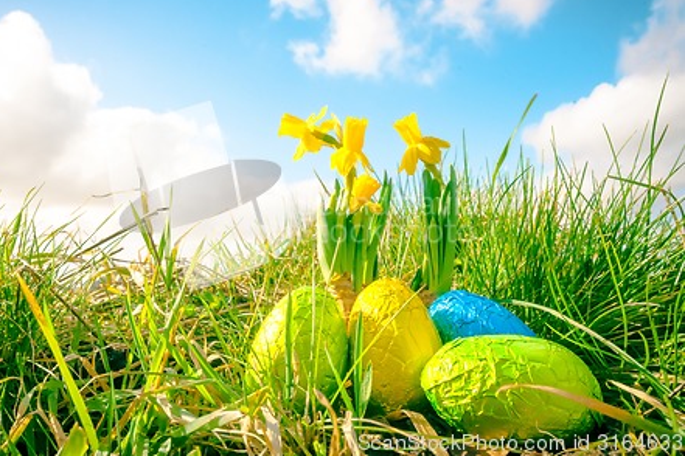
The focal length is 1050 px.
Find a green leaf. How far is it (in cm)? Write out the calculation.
Position in the image: (61, 363)
Edges: (17, 273), (97, 449)
Apparent size = sqrt((97 - 17)^2 + (449 - 273)^2) = 193 px
Physical size: about 6.3 cm
Distance = focal length * physical size / apparent size = 1050 * 6.3 / 193 = 34.3 cm
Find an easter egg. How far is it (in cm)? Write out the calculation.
Position in the image: (510, 407)
Edges: (421, 376), (600, 399)
Apparent size = sqrt((600 - 421)^2 + (399 - 376)^2) = 180 px
Physical size: about 6.7 cm
Distance = focal length * physical size / apparent size = 1050 * 6.7 / 180 = 39.1 cm
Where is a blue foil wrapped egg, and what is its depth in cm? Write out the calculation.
Position in the image: (472, 317)
Edges: (429, 310), (533, 332)
Apparent size = sqrt((533 - 429)^2 + (332 - 310)^2) = 106 px
Physical size: about 4.5 cm
Distance = focal length * physical size / apparent size = 1050 * 4.5 / 106 = 44.6 cm
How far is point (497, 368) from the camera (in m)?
0.39
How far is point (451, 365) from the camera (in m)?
0.39
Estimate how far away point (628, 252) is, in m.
0.54
